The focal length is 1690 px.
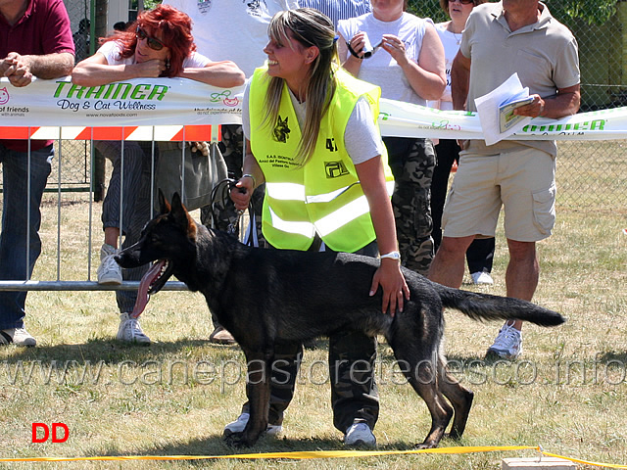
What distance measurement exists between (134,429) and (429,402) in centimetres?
155

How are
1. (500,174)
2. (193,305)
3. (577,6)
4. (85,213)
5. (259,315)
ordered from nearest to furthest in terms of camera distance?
1. (259,315)
2. (500,174)
3. (193,305)
4. (85,213)
5. (577,6)

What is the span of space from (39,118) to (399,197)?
8.23 feet

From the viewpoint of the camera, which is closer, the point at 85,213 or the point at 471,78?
the point at 471,78

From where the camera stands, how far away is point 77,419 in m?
8.52

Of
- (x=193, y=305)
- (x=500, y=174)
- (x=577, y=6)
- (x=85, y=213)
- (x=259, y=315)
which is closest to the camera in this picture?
(x=259, y=315)

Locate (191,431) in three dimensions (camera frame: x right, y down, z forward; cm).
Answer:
(-60, 96, 829)

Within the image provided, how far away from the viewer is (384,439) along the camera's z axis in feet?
26.7

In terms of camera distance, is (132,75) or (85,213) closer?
(132,75)

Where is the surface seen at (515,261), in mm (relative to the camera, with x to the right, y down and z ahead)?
(1286, 171, 10742)

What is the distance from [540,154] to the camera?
10445mm

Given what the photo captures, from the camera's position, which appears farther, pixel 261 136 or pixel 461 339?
pixel 461 339

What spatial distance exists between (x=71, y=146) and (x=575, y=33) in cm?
1809

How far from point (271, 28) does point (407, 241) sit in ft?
15.5

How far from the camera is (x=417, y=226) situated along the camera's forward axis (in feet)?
38.1

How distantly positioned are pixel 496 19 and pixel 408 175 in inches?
56.8

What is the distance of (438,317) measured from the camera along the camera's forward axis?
7621mm

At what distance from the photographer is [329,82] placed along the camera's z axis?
7371 millimetres

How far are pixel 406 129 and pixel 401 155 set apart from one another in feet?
1.47

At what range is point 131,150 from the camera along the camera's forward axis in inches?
444

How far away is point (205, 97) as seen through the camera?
10.9 metres

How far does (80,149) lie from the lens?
96.0 feet

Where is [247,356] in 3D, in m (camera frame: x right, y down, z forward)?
(-0.30, 0.55, 7.68)
